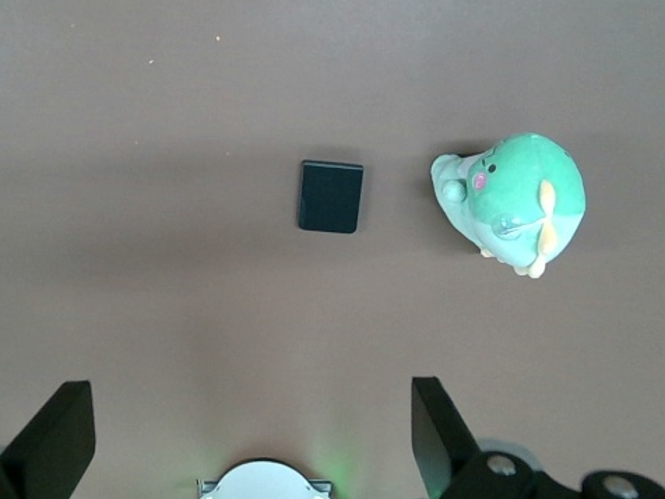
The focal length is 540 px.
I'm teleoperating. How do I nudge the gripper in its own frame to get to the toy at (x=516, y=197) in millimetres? Right 213 millimeters, up 19 millimeters, forward 310 millimeters.
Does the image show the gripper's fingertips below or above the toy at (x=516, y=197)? Below.
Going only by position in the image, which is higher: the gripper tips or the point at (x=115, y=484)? The gripper tips.
